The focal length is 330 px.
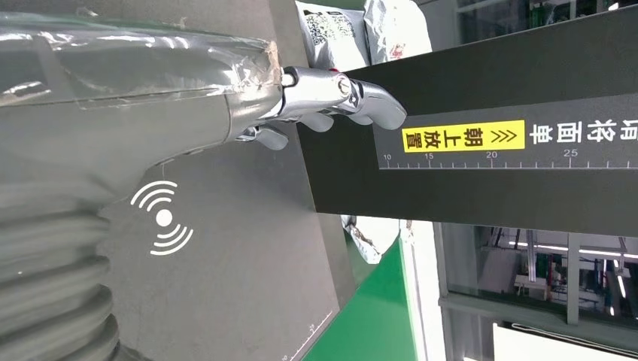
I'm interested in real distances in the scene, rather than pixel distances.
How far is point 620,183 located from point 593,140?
0.03 meters

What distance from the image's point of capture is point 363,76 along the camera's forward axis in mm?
289

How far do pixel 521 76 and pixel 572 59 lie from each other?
28mm

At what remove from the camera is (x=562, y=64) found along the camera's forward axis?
207mm

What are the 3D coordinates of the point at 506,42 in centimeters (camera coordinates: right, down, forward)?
(12.8, -9.3, 22.0)

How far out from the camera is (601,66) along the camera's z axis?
19.6 cm

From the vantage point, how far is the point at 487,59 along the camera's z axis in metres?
0.23

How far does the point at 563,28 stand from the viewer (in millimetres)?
201

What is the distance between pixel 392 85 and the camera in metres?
0.28

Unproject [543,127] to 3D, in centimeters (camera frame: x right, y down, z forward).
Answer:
(15.6, -3.5, 22.4)

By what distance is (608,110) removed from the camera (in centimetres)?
20.2

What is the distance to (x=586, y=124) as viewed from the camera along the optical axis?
0.21 m

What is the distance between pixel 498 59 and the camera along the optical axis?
22.6 centimetres

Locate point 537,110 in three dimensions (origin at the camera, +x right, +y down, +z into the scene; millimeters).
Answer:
(151, -47, 223)
